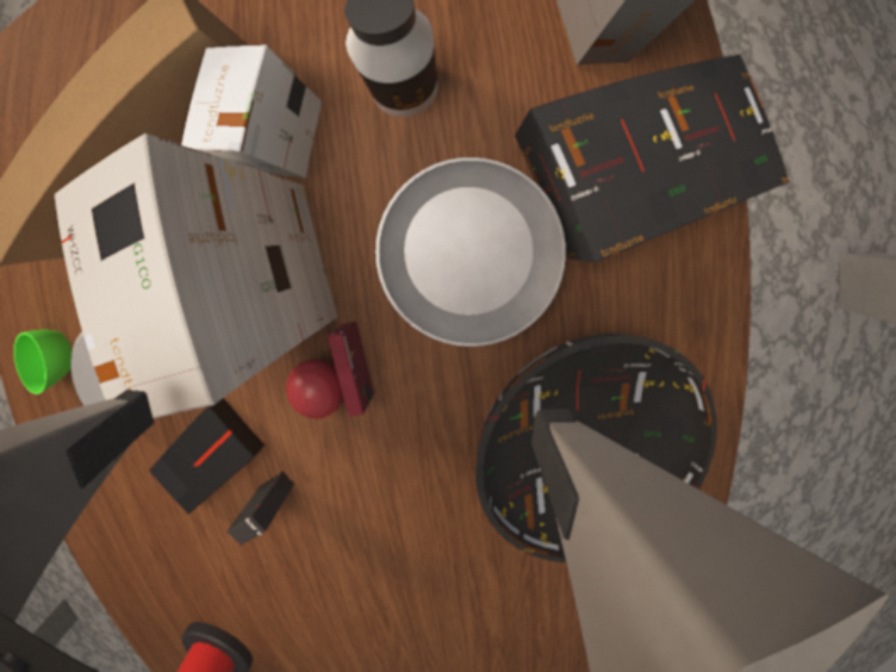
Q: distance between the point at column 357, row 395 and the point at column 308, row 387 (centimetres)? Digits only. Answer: 3.2
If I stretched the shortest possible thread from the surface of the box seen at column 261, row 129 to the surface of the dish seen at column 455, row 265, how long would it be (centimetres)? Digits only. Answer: 6.7
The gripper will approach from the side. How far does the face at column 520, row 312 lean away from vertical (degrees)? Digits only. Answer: 20
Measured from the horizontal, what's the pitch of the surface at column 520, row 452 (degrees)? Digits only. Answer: 27
